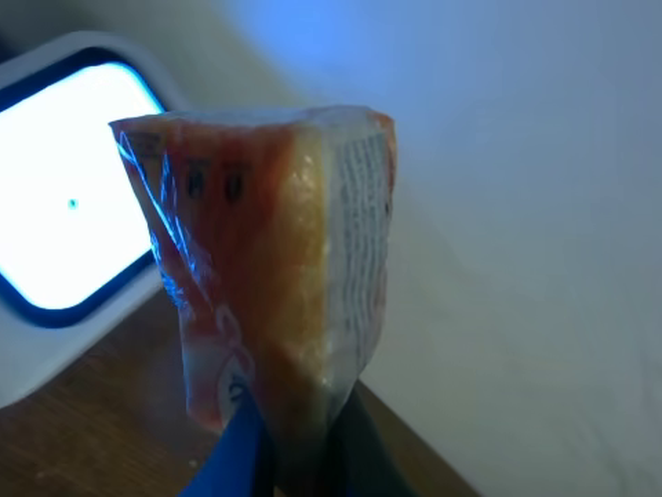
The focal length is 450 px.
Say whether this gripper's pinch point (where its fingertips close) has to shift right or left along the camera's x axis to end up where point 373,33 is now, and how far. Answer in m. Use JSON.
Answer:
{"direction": "right", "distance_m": 0.023}

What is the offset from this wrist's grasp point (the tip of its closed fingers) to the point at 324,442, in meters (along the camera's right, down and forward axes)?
(0.007, -0.002, -0.019)

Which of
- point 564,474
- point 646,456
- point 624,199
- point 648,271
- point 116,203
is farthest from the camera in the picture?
point 564,474

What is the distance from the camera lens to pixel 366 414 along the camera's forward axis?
0.263 feet

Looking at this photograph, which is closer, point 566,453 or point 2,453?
point 2,453

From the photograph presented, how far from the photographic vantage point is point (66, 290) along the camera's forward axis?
0.467 ft

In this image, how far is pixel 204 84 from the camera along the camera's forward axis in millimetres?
201

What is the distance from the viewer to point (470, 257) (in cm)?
23.3

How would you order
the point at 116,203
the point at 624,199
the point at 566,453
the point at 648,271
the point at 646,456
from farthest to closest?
the point at 566,453 > the point at 646,456 > the point at 648,271 > the point at 624,199 > the point at 116,203

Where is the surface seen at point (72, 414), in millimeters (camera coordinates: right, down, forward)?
(-117, 76, 193)

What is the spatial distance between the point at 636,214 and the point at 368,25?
13.2cm

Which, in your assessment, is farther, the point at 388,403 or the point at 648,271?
the point at 388,403

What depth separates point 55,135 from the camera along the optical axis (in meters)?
0.14

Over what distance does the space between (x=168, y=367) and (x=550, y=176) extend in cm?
20.5

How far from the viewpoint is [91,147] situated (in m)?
0.15

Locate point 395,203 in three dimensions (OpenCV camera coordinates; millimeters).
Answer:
(31, -22, 221)

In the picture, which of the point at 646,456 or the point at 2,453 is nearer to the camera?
the point at 2,453

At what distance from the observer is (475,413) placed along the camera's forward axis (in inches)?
13.68

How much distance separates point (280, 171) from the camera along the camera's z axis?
0.06 meters

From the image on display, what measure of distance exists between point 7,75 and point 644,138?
0.22m

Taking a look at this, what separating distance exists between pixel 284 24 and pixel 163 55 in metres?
0.06

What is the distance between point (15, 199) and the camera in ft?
0.45

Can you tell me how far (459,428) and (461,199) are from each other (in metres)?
0.24

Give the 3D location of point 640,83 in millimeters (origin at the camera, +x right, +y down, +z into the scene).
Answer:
(102, -55, 155)

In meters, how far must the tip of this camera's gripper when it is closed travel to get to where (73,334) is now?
0.09

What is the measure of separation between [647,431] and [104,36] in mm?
372

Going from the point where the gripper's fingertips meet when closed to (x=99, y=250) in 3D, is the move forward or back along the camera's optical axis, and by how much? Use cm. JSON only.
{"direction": "forward", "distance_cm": 5.5}
